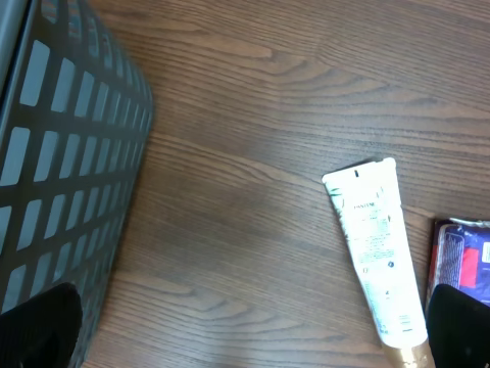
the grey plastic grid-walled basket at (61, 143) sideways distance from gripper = 9.9 centimetres to the left
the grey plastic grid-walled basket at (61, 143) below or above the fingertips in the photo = above
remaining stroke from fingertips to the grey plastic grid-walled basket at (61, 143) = 9.6 centimetres
